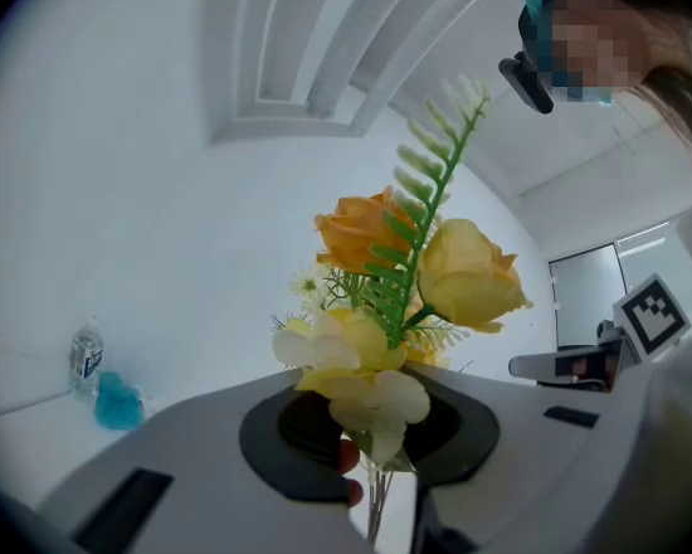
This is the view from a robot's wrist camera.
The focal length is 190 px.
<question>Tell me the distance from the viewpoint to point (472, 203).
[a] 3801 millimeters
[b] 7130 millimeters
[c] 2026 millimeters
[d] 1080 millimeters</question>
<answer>[d]</answer>
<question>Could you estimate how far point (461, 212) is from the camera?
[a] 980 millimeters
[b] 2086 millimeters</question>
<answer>[a]</answer>
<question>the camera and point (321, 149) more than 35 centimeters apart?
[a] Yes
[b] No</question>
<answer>[a]</answer>
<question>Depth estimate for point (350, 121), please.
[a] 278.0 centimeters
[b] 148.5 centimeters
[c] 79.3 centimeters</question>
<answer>[c]</answer>
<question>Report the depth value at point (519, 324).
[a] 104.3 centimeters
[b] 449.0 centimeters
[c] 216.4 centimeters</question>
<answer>[a]</answer>
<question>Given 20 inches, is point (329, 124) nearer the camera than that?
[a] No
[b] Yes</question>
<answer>[a]</answer>
